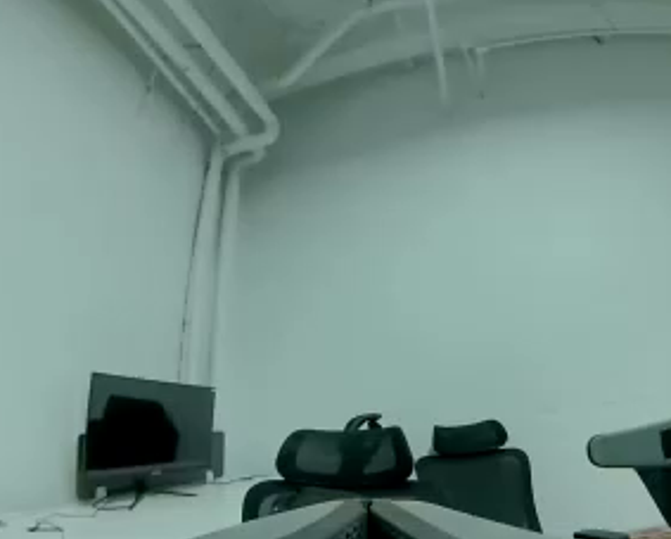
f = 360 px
Find the depth of the point at (221, 217). Report lengths in feet.
=> 8.1
Check whether the distance from the camera to the point at (273, 217) exceeds 10 feet. (Y/N)
=> N
So how far is the point at (347, 362) from the point at (662, 167) (feet)?
=> 7.6
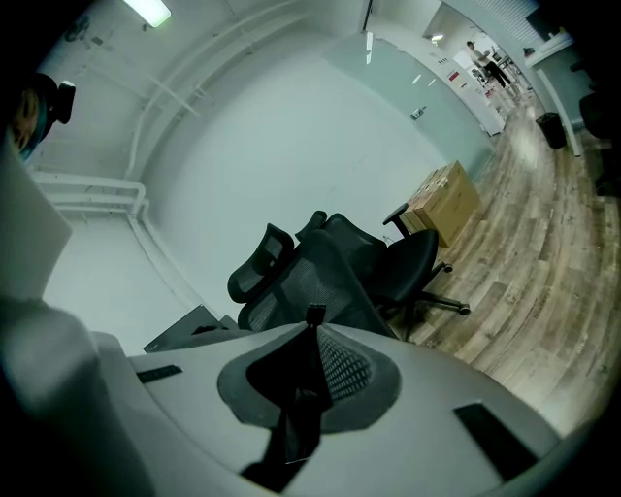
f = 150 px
Find the depth of the point at (415, 230). Report lengths in feet.
=> 4.5
Check whether the distance from the camera to the point at (373, 185) exceeds 3.5 feet. (Y/N)
=> Y
So how far is the point at (213, 318) from the point at (219, 236) (feet)?
=> 2.9
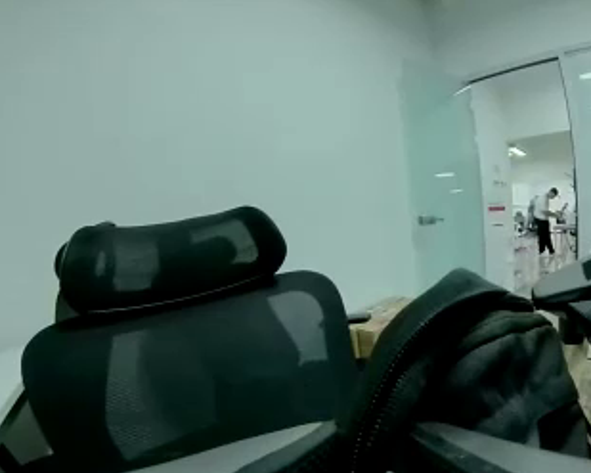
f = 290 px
Find the depth of the point at (500, 135). Report lengths in feet.
=> 9.9
Check whether the distance from the camera to the point at (588, 324) exceeds 0.3 feet. (Y/N)
=> Y
So how far is the point at (324, 238) from the point at (588, 324) (feet)?
=> 5.7
